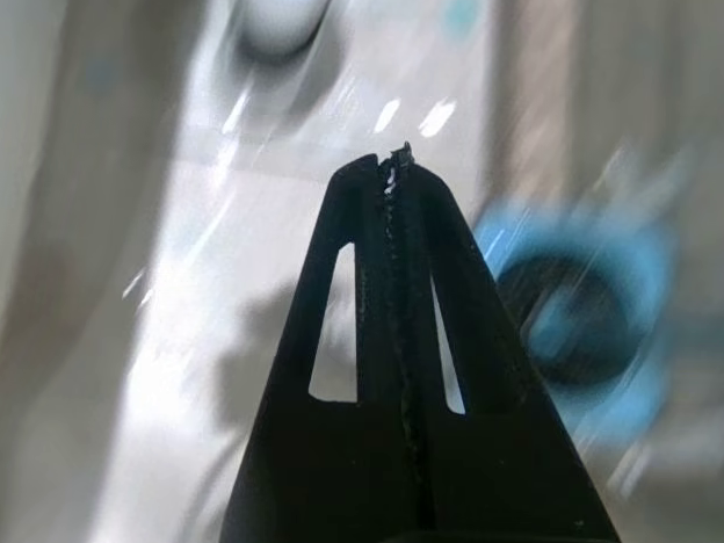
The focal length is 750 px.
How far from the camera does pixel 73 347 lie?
48.1 centimetres

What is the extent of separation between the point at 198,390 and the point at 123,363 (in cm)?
5.2

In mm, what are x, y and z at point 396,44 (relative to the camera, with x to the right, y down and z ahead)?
(24, -162, 521)

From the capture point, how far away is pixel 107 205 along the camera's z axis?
1.619 ft

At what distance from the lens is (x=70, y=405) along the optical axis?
1.566 feet

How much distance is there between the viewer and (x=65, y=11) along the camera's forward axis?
492 mm

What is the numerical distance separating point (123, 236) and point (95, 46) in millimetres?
134

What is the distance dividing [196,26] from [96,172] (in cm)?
12.5

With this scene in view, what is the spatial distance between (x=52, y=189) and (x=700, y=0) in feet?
1.56

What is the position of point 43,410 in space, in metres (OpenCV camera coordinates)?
(-0.205, 0.089, 0.474)

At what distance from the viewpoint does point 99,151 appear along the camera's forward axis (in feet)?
1.62

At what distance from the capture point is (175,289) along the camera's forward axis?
49.6 cm

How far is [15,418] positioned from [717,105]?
523mm

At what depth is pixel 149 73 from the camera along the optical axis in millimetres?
503

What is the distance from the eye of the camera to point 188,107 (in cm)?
50.7

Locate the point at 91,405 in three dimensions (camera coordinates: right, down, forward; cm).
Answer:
(-17.6, 8.6, 48.0)

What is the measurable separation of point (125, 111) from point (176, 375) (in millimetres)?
183

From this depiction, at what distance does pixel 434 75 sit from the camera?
1.707 feet
